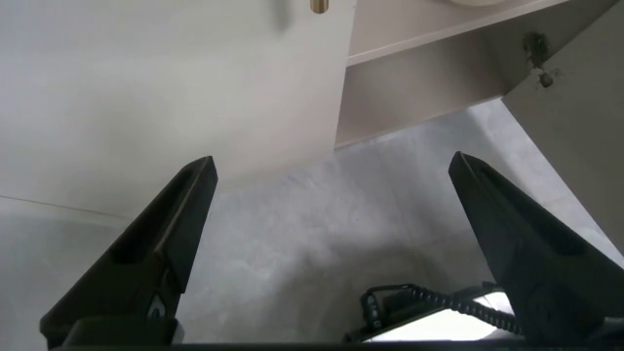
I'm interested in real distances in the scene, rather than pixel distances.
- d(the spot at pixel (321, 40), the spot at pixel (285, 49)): 0.03 metres
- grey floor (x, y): (341, 244)
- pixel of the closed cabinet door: (146, 78)
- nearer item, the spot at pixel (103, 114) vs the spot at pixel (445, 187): the spot at pixel (103, 114)
